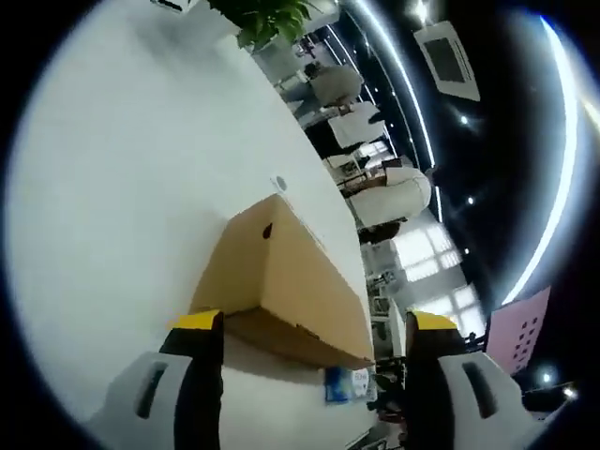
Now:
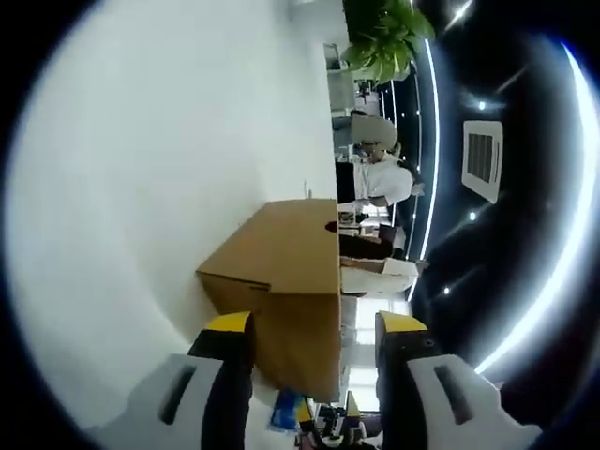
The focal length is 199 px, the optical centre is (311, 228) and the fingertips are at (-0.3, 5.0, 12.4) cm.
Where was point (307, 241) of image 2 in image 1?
[255, 257]
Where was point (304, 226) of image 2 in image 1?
[248, 240]
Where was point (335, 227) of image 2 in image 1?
[269, 230]
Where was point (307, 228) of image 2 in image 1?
[251, 241]
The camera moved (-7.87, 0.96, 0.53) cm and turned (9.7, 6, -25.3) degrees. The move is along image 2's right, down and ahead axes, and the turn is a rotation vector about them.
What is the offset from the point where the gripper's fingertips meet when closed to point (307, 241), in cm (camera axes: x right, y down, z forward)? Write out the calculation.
Same point in image 1: (255, 257)
Lens distortion: small
Corrected for the turn = (255, 257) rotated by (-9.7, -6, 25.3) degrees = (215, 259)
Shift in x = 215 − 307 = -92 px
Pixels from centre = 215 − 311 = -96 px
Depth = (focal length × move right − pixels from centre × move ahead) / shift = (199 × (-7.87) − (-96) × 0.53) / (-92) = (-1566.13 − (-50.88)) / (-92) = -1515.25 / (-92) = 16.5 cm
Right of the camera = (x − centre x) × depth / focal length = (307 − 311) × 16.5 / 199 = -0.3 cm
Down from the camera = (y − centre y) × depth / focal length = (241 − 228) × 16.5 / 199 = 1.1 cm
From the fingertips = (right, down, depth) − fingertips = (-0.3, 1.1, 16.5) − (-0.3, 5.0, 12.4) = (0.0, -3.9, 4.1) cm
Is that point where the fingertips would close? no
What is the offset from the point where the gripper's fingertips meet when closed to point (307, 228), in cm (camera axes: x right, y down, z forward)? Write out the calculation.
Same point in image 1: (251, 241)
Lens distortion: small
Corrected for the turn = (251, 241) rotated by (-9.7, -6, 25.3) degrees = (220, 242)
Shift in x = 220 − 307 = -87 px
Pixels from centre = 220 − 311 = -91 px
Depth = (focal length × move right − pixels from centre × move ahead) / shift = (199 × (-7.87) − (-91) × 0.53) / (-87) = (-1566.13 − (-48.23)) / (-87) = -1517.9 / (-87) = 17.4 cm
Right of the camera = (x − centre x) × depth / focal length = (307 − 311) × 17.4 / 199 = -0.3 cm
Down from the camera = (y − centre y) × depth / focal length = (228 − 228) × 17.4 / 199 = 0.0 cm
From the fingertips = (right, down, depth) − fingertips = (-0.3, 0.0, 17.4) − (-0.3, 5.0, 12.4) = (0.0, -5.0, 5.0) cm
Is that point where the fingertips would close? no
